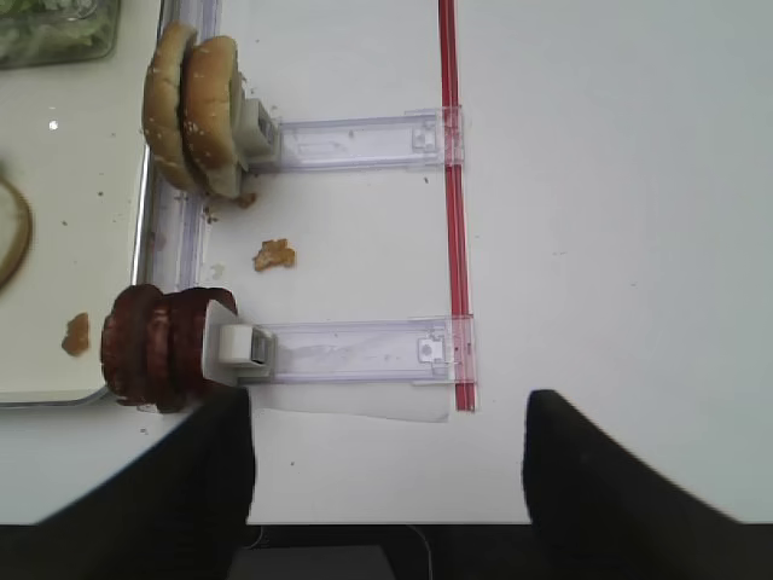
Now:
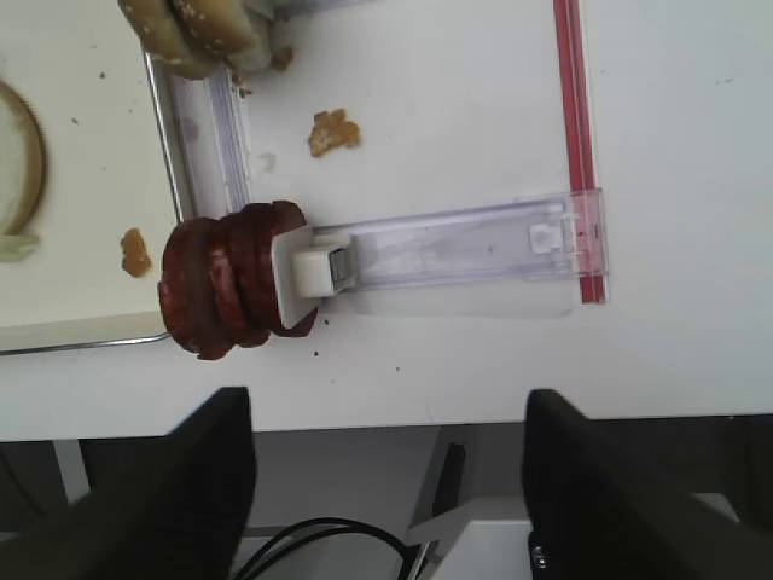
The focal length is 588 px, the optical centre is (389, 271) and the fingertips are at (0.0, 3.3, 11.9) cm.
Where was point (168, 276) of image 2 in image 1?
[116, 312]
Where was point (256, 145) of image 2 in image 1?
[210, 259]
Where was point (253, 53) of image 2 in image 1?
[230, 174]
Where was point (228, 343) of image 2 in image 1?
[148, 397]
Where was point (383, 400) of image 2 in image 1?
[277, 497]
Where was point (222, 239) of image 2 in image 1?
[166, 303]
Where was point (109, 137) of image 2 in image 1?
[88, 238]
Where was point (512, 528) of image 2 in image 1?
out of view
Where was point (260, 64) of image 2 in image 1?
[230, 193]
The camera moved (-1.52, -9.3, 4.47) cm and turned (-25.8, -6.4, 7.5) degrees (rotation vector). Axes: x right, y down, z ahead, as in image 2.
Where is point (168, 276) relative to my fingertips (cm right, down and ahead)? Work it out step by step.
In image 1: (116, 312)
Lens distortion: small
Corrected for the turn = (116, 312) rotated by (25.8, 6.4, -7.5) degrees = (170, 74)
Shift in y = 74 - 276 = -202 px
Pixels from centre = 74 - 271 = -197 px
Depth = (focal length × move down - pixels from centre × move ahead) / shift = (588 × (-9.3) - (-197) × 4.47) / (-202) = (-5468.4 - (-880.59)) / (-202) = -4587.81 / (-202) = 22.7 cm
Right of the camera = (x - centre x) × depth / focal length = (168 - 389) × 22.7 / 588 = -8.5 cm
Down from the camera = (y - centre y) × depth / focal length = (276 - 271) × 22.7 / 588 = 0.2 cm
Offset = (right, down, depth) - fingertips = (-8.5, 0.2, 22.7) - (0.0, 3.3, 11.9) = (-8.5, -3.1, 10.8) cm
Is that point where the fingertips would close? no
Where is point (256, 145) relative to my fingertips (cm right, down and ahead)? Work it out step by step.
In image 1: (210, 259)
Lens distortion: small
Corrected for the turn = (210, 259) rotated by (25.8, 6.4, -7.5) degrees = (247, 0)
Shift in y = 0 - 145 = -145 px
Pixels from centre = 0 - 271 = -271 px
Depth = (focal length × move down - pixels from centre × move ahead) / shift = (588 × (-9.3) - (-271) × 4.47) / (-145) = (-5468.4 - (-1211.37)) / (-145) = -4257.03 / (-145) = 29.4 cm
Right of the camera = (x - centre x) × depth / focal length = (256 - 389) × 29.4 / 588 = -6.6 cm
Down from the camera = (y - centre y) × depth / focal length = (145 - 271) × 29.4 / 588 = -6.3 cm
Offset = (right, down, depth) - fingertips = (-6.6, -6.3, 29.4) - (0.0, 3.3, 11.9) = (-6.6, -9.6, 17.5) cm
Is that point where the fingertips would close? no
